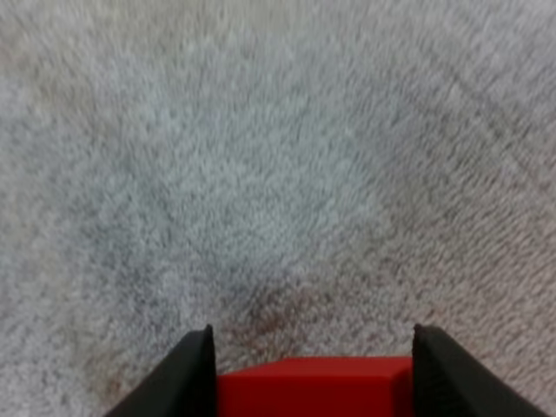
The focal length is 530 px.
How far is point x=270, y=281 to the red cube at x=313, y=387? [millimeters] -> Roughly 65 millimeters
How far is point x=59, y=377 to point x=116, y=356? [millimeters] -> Roughly 17 millimeters
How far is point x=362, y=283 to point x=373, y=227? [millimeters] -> Roughly 18 millimeters
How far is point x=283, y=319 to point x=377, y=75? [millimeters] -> Roughly 82 millimeters
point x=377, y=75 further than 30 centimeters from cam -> No
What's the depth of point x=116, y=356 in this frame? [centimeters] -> Roughly 15.5 centimeters
